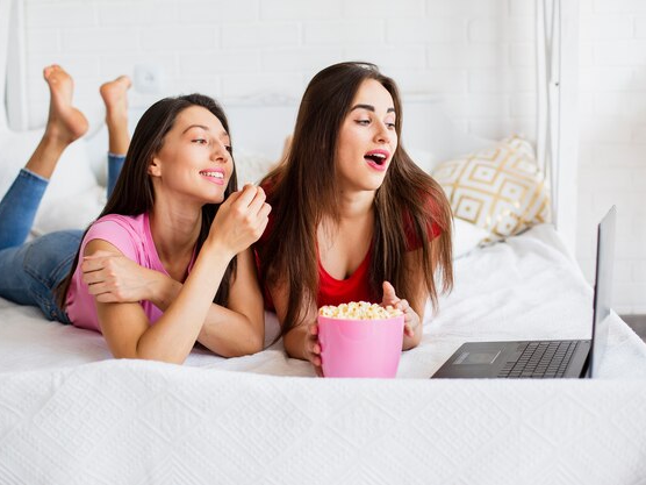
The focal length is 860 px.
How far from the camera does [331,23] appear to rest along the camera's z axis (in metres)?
2.84

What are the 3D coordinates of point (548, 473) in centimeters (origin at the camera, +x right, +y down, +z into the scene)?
(25, 25, 94)

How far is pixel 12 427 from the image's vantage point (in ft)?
3.27

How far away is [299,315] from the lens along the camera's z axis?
58.3 inches

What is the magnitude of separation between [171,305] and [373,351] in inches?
12.4

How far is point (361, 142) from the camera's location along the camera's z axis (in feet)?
4.76

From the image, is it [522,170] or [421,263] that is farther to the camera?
[522,170]

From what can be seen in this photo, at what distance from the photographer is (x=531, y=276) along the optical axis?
6.51 feet

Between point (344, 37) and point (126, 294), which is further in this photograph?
point (344, 37)

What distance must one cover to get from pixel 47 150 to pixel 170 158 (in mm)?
690

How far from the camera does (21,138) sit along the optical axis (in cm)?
267

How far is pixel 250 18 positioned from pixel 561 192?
1160 mm

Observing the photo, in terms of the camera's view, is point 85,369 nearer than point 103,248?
Yes

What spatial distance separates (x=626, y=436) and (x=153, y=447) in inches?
20.7

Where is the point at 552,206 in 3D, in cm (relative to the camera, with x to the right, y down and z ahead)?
(69, -11, 260)

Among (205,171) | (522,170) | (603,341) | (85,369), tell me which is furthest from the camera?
(522,170)

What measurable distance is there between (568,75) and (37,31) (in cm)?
173

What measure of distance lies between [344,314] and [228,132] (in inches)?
20.5

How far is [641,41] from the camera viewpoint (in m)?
2.78

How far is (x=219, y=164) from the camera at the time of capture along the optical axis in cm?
144

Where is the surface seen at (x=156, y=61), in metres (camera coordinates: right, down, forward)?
(-0.56, -0.61, 2.87)

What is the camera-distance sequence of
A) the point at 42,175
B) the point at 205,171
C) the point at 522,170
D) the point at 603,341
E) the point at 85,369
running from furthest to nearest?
the point at 522,170
the point at 42,175
the point at 205,171
the point at 603,341
the point at 85,369

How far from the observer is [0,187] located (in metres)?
2.65
